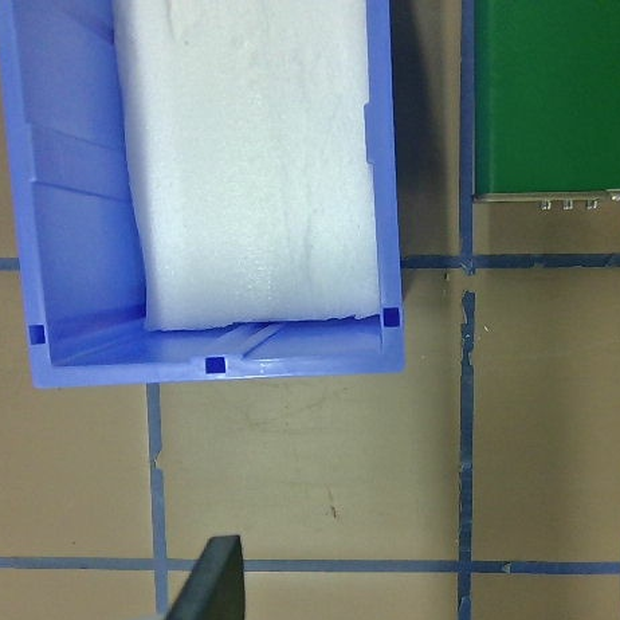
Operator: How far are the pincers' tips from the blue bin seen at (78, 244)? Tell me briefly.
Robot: About 0.295 meters straight-line.
